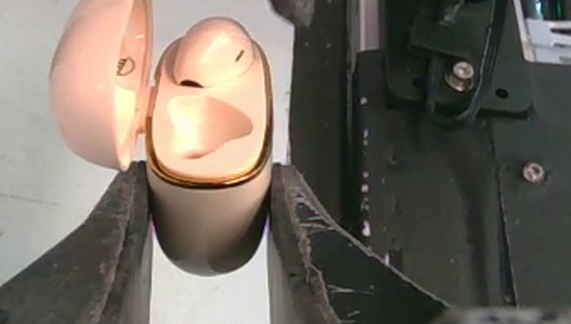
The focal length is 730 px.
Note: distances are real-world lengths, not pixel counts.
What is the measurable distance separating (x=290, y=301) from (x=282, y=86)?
261 millimetres

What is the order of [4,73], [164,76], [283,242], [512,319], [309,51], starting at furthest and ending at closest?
1. [309,51]
2. [4,73]
3. [164,76]
4. [283,242]
5. [512,319]

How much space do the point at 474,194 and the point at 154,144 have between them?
0.23 meters

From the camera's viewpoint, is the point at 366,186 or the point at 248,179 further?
the point at 366,186

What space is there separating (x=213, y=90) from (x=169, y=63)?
11mm

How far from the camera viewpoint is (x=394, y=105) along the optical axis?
0.34 m

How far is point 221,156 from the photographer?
0.405ft

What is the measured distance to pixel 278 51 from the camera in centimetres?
36.1

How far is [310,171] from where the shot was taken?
1.105ft

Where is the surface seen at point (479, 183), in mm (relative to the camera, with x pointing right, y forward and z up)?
(85, 329, -9)

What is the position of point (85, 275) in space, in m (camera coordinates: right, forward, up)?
(-0.025, 0.088, -0.014)

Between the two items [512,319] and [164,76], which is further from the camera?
[164,76]

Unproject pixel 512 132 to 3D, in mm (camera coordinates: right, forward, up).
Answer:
(104, 344, 14)

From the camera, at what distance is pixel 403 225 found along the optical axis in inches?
12.40

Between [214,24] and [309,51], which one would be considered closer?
[214,24]

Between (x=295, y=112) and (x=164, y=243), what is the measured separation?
22.4cm

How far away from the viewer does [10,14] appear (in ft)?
1.15

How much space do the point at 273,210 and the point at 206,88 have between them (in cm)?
3.0

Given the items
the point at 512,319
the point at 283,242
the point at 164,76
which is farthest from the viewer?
the point at 164,76

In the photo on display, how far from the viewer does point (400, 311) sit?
0.258ft

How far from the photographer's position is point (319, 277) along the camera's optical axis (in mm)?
90

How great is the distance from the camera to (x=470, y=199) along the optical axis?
32.4cm

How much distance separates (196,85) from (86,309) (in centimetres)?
6.6
